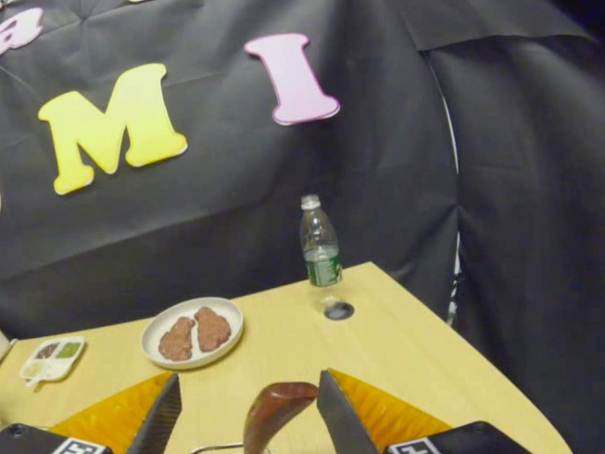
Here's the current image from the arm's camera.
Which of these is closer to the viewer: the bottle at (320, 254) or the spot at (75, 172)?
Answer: bottle at (320, 254)
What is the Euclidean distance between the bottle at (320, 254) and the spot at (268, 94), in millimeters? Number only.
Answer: 474
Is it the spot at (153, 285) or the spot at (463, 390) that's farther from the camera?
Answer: spot at (153, 285)
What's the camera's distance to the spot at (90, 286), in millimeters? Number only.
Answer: 609
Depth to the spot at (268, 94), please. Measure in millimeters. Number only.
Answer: 670
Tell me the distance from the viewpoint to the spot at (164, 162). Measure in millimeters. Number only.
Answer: 632
